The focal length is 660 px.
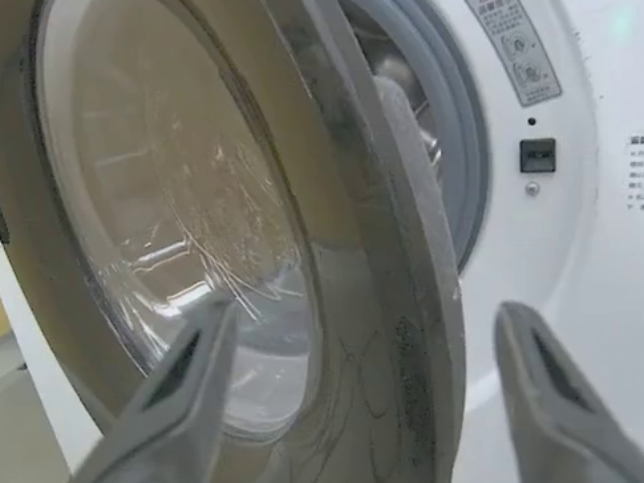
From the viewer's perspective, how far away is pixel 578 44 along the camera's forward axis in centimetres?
38.2

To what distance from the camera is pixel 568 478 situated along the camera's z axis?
0.08 meters

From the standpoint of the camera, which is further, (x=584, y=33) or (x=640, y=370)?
(x=640, y=370)

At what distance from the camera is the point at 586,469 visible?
75 mm

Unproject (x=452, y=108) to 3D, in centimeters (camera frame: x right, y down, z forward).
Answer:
(8.6, -8.7, 43.0)

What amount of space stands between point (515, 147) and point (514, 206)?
41mm

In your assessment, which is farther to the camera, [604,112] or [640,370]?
[640,370]

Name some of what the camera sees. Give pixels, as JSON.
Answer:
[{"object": "door", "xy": [197, 198]}]

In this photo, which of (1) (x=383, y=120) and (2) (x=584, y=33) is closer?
(1) (x=383, y=120)

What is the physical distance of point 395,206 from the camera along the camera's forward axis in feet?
0.67

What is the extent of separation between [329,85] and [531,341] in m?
0.12

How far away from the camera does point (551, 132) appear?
0.41m

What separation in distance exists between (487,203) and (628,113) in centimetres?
11.1

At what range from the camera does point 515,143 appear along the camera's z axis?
42.7 centimetres

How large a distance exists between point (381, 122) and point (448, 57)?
9.52 inches

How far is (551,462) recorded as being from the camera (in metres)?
0.08

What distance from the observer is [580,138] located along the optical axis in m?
0.41

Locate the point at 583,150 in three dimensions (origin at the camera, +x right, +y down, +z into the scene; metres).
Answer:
(0.166, -0.057, 0.406)
